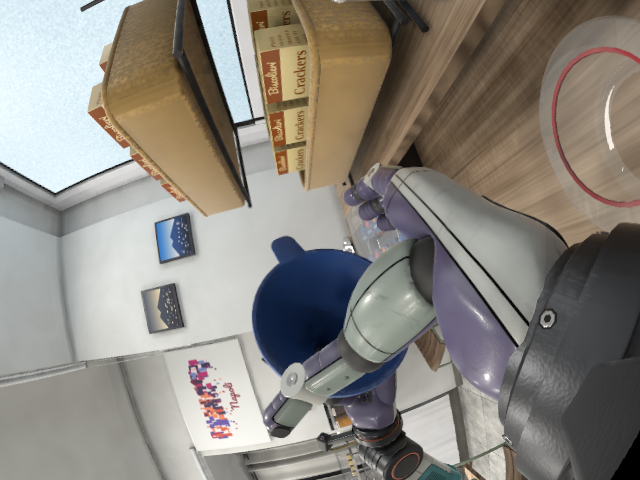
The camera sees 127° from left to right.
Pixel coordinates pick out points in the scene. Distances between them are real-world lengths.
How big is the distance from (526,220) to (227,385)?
2.51 metres

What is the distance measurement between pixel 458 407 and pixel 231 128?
3017 millimetres

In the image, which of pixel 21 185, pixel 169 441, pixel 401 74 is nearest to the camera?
pixel 401 74

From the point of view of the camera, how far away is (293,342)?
221 mm

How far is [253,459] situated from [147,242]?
300.1cm

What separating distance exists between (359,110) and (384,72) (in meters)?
0.06

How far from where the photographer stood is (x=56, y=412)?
107.4 cm

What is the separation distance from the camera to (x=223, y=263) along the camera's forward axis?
1376mm

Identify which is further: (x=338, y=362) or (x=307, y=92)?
(x=307, y=92)

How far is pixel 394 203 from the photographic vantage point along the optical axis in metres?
0.11

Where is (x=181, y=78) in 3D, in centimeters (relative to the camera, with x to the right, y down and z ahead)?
(-11.6, -13.6, 19.6)

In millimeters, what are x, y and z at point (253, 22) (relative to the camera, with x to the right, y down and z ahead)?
(-76, -250, 258)

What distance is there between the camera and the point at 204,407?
6.683 ft

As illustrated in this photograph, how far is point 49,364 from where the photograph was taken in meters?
0.96

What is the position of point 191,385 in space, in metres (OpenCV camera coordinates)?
(-1.096, 1.241, 2.071)

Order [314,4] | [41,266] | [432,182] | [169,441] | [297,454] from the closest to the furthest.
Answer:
[432,182], [314,4], [41,266], [169,441], [297,454]

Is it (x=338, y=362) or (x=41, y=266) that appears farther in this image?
(x=41, y=266)

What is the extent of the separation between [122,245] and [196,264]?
491 mm

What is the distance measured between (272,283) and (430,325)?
0.15 m

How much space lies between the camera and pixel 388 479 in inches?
10.85

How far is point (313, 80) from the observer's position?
237mm

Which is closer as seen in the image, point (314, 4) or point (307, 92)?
point (314, 4)

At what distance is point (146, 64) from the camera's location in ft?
0.60
